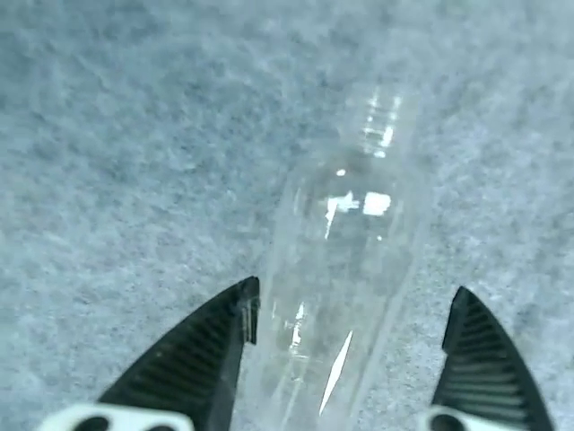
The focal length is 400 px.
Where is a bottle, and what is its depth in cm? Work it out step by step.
Location: (352, 215)
Endpoints: (271, 247), (408, 278)
Span in pixels = √((408 − 271)² + (278 − 247)²) = 140 px
Real span ≈ 5.0 cm
Depth = focal length × real span / span in pixels = 400 × 5.0 / 140 = 14.3 cm
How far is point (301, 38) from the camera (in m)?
0.114
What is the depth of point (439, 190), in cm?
13.1
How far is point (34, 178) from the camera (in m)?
0.136
